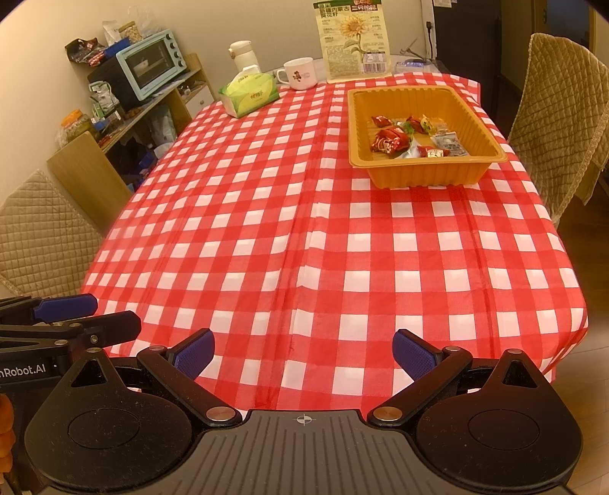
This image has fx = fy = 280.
[request] What's the distance from my viewpoint to the spot at (x=206, y=67) in centimeters? Roughly is fine.
[reply] 130 cm
[request] Could you estimate how far the spot at (x=326, y=241) is from the camera in centimeters? Roughly is fine.
[reply] 36 cm
[request] The spot at (x=287, y=157) vs the spot at (x=449, y=344), which is nearer the lens?
[reply] The spot at (x=449, y=344)
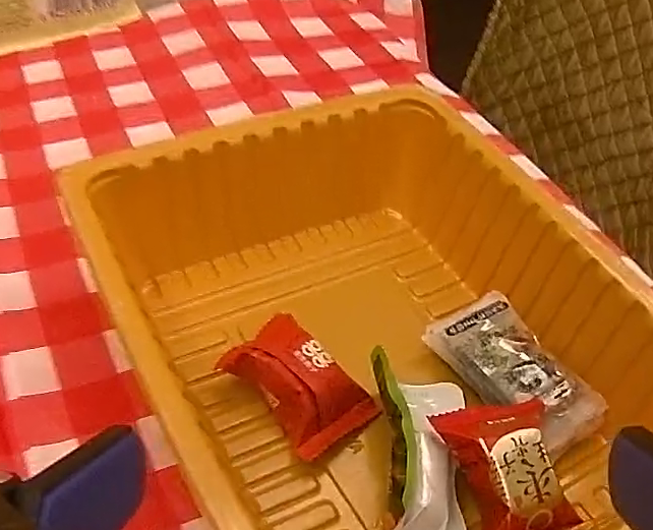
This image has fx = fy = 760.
[request] What's the distance from my viewpoint to the spot at (x=473, y=84) in centimeters? Roughly is fine.
[reply] 104 cm
[request] Could you estimate how far the spot at (x=177, y=276) is from the camera in centimeters? Roughly is fine.
[reply] 39 cm
[request] The spot at (x=206, y=266) vs the spot at (x=22, y=402), which is nearer the lens?
[reply] The spot at (x=22, y=402)
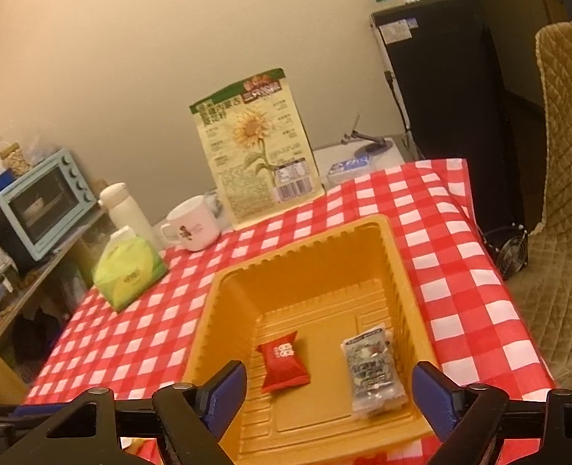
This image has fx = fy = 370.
[request] What's the distance from my viewpoint to the spot at (x=355, y=375) in centimeters? Roughly is fine.
[reply] 30 cm
[request] Could you estimate how far the spot at (x=258, y=142) is from the camera in centimeters? Roughly is fine.
[reply] 70 cm
[request] The spot at (x=330, y=340) vs the spot at (x=408, y=198), which is nearer the lens?
[reply] The spot at (x=330, y=340)
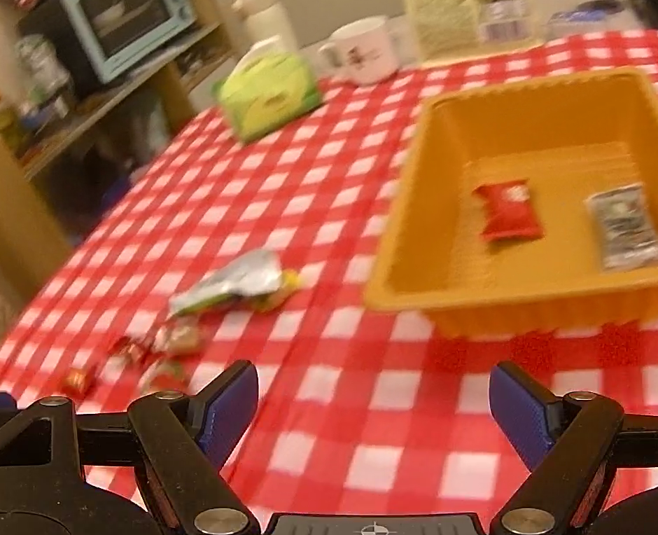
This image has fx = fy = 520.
[request] What's the distance from my viewpoint to the spot at (x=66, y=176) in centimeters? Roughly is fine.
[reply] 136 cm
[request] Could you estimate how far the spot at (x=563, y=412) is from the camera in centimeters? Roughly is fine.
[reply] 9 cm
[request] The spot at (x=285, y=394) vs the spot at (x=369, y=132), which is nearer the lens?
[reply] The spot at (x=285, y=394)
